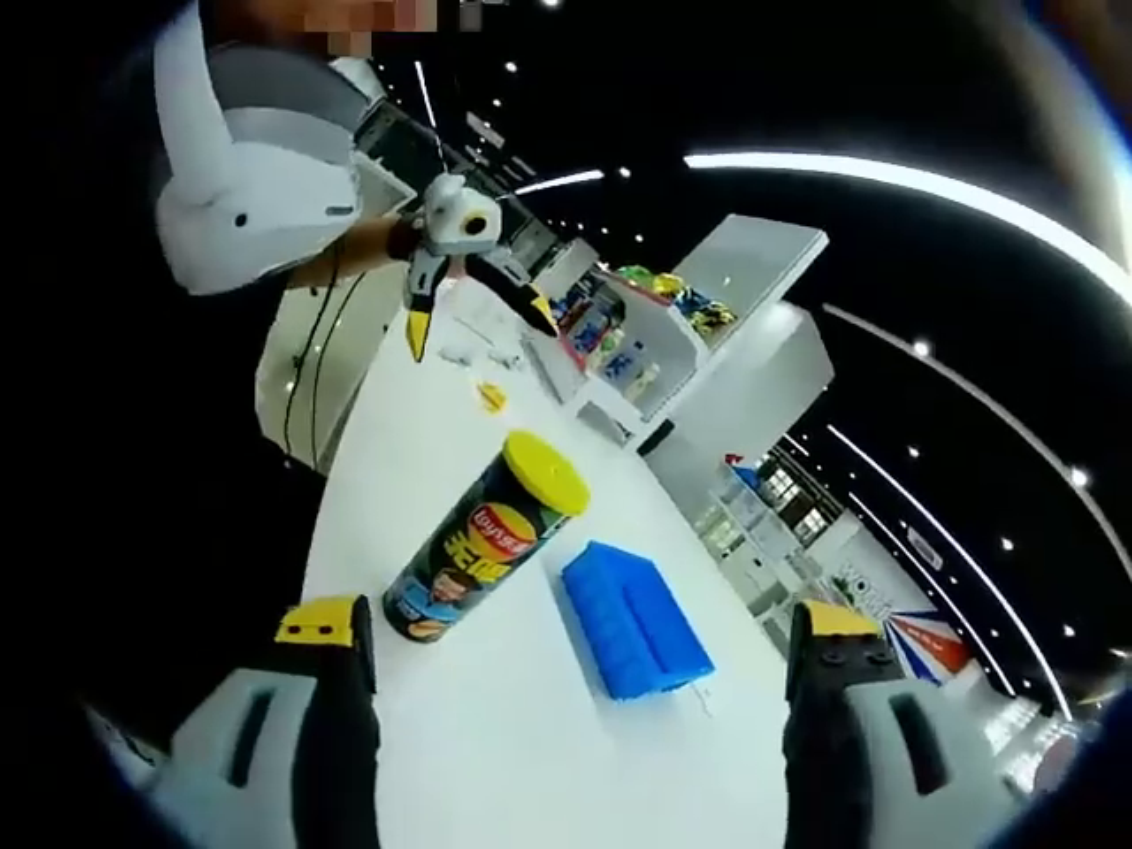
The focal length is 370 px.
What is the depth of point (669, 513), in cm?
129.5
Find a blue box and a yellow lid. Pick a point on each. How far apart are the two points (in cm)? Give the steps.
Blue box: pixel (642, 662), depth ≈ 37.1 cm
Yellow lid: pixel (549, 476), depth ≈ 24.4 cm
Difference in the image plane ≈ 26.1 cm
Depth difference = 37.1 - 24.4 = 12.7 cm
Straight-line distance = √(difference in the image plane² + depth difference²) = √(26.1² + 12.7²) = 29.0 cm
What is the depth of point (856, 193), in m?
1.592
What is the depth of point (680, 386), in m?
1.448
